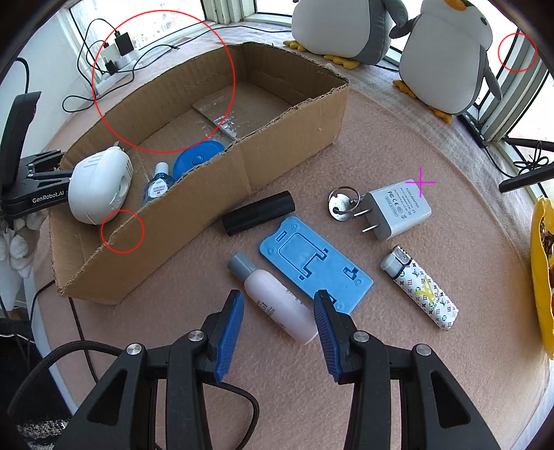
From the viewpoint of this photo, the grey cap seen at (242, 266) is 5.3 inches away.
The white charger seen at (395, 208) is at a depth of 5.3 inches.
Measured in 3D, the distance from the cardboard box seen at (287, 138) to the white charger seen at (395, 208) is 3.4 inches.
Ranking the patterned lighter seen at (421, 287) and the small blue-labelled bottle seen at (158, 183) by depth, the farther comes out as the small blue-labelled bottle.
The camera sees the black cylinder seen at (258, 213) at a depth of 5.8 inches.
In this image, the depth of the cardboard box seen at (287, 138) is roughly 5.0 inches.
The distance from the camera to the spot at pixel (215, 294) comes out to 5.7 inches.
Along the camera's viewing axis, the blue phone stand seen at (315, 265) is 5.6 inches out.
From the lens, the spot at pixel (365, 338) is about 2.9 inches away.
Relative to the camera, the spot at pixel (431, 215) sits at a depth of 6.1 inches.
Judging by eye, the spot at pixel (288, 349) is 5.1 inches from the camera.
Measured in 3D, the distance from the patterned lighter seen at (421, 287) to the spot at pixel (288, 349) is 4.1 inches.
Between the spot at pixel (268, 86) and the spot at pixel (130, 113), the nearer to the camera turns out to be the spot at pixel (130, 113).
